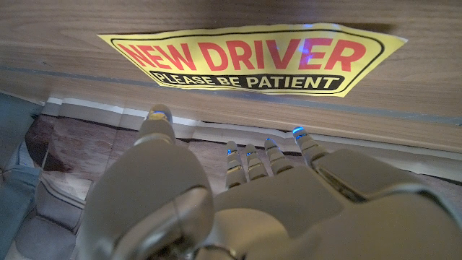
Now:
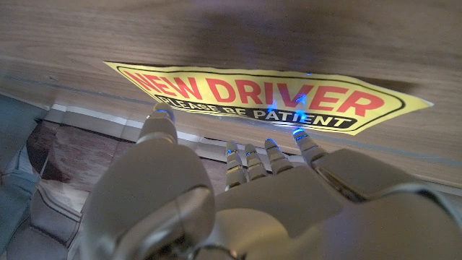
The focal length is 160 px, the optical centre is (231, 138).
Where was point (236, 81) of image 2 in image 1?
[227, 42]
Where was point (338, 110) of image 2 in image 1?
[325, 67]
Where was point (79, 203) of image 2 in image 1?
[82, 191]
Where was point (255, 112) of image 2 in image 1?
[248, 79]
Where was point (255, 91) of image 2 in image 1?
[246, 53]
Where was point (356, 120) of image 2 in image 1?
[343, 78]
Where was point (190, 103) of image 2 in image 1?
[185, 77]
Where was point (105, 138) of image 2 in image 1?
[104, 127]
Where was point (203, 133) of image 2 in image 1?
[200, 116]
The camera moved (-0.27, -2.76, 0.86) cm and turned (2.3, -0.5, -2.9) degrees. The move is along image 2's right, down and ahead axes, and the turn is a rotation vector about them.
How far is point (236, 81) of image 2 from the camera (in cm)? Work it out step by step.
Match in image 1: (227, 42)
Lens distortion: small, but non-square pixels can throw off triangulation
Depth ~ 13.7 cm
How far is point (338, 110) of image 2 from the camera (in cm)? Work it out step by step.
Match in image 1: (325, 67)
Lens distortion: small, but non-square pixels can throw off triangulation
Depth ~ 14.3 cm
